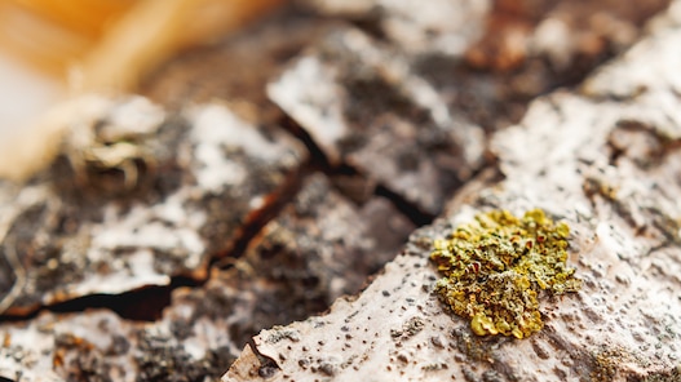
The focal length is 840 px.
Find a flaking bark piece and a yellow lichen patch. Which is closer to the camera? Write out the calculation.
Flaking bark piece: at (379, 118), depth ≈ 15.0 cm
Yellow lichen patch: at (504, 270), depth ≈ 10.9 cm
Compare the depths: 10.9 < 15.0
Answer: yellow lichen patch
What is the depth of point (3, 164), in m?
0.154
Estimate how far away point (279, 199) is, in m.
0.140
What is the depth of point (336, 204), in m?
0.141
